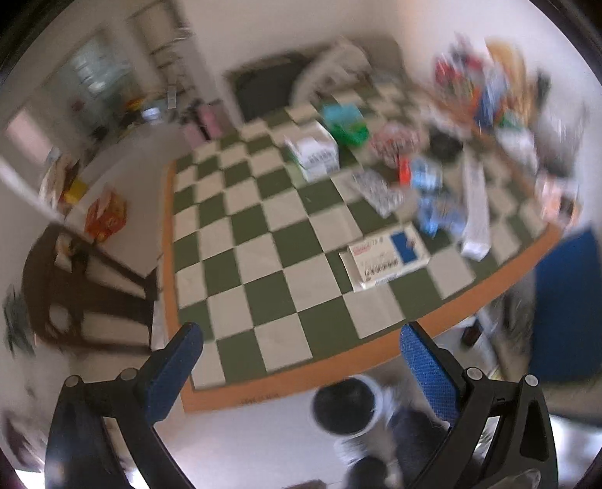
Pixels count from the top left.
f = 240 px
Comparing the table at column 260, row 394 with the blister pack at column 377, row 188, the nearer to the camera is the table.
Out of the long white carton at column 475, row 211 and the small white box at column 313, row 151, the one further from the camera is the small white box.
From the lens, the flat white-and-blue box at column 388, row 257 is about 35.9 cm away.
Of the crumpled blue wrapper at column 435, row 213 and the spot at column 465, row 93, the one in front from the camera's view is the crumpled blue wrapper at column 435, row 213.
